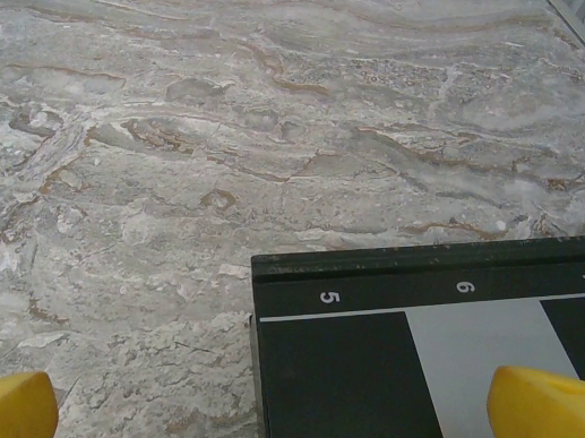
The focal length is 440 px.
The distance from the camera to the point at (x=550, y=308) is 12.7 centimetres.
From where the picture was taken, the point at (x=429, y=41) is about 28.6 centimetres away.
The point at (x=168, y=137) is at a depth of 21.3 centimetres.
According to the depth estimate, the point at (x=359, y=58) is 26.9 centimetres from the camera.
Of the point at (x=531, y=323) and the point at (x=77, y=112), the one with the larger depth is the point at (x=77, y=112).
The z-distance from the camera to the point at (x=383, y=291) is 12.5 centimetres.
